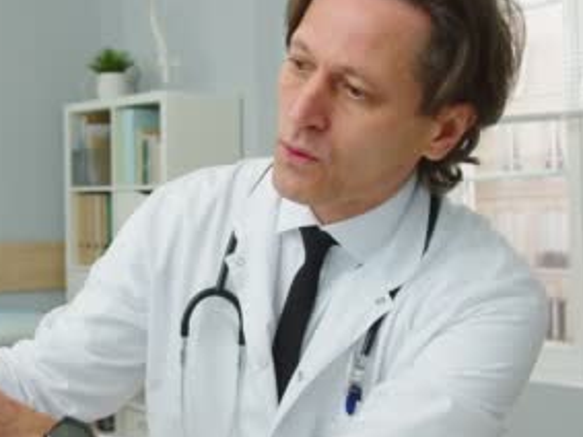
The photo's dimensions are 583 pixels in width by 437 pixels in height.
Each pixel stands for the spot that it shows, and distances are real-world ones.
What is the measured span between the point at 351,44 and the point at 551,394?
2380mm

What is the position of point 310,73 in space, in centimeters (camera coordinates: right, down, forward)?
(2, -18, 134)

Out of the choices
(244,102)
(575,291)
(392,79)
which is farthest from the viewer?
(244,102)

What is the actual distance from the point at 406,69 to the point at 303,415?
0.44m

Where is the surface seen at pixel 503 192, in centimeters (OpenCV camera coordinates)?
(71, -9, 375)

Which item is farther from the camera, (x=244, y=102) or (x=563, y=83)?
(x=244, y=102)

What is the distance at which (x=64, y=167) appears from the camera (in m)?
4.84

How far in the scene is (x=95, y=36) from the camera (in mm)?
5032

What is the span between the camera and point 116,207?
450 centimetres

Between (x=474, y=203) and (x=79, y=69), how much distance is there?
2.07 meters

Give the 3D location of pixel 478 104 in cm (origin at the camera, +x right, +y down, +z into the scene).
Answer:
(25, -15, 148)

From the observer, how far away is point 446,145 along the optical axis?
1.52 m

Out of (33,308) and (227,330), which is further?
(33,308)

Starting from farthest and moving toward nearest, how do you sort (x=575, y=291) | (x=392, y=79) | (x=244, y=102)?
1. (x=244, y=102)
2. (x=575, y=291)
3. (x=392, y=79)

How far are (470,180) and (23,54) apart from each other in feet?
7.05

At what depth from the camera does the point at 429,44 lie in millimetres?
1352

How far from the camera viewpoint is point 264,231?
1496 millimetres

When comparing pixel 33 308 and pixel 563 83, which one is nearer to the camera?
pixel 563 83

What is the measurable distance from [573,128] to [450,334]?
2343mm

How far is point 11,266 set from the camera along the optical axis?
473 centimetres

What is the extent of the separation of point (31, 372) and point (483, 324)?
0.59m

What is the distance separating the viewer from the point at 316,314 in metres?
1.44

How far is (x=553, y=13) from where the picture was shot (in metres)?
3.60
